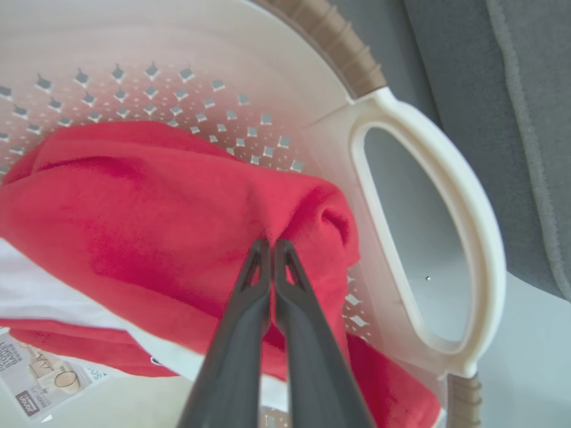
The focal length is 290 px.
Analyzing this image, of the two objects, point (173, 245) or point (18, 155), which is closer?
point (173, 245)

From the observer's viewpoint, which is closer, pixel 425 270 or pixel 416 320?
pixel 416 320

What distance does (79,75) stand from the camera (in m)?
0.131

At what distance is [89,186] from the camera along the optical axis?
134 mm

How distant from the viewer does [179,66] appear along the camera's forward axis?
0.127m

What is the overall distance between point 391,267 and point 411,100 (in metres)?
0.250

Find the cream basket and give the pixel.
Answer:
(427, 148)

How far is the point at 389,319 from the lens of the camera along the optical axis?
126 millimetres

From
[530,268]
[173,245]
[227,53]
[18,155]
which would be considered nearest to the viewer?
[227,53]

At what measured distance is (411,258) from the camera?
1.326 ft

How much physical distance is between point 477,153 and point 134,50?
0.266 meters

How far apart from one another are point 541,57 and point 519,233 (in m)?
0.139

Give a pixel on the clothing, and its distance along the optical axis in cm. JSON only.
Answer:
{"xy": [135, 226], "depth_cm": 13.6}

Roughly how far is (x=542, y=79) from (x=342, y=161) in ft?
0.622

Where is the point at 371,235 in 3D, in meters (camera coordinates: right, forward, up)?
(0.035, 0.118, -0.009)

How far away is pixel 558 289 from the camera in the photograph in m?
0.251

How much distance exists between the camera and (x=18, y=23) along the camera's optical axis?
0.323 feet

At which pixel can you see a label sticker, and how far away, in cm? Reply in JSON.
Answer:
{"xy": [37, 371], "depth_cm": 18.2}

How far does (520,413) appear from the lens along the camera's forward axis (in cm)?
49.3

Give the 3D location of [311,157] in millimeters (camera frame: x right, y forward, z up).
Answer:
(12, 130, 25)
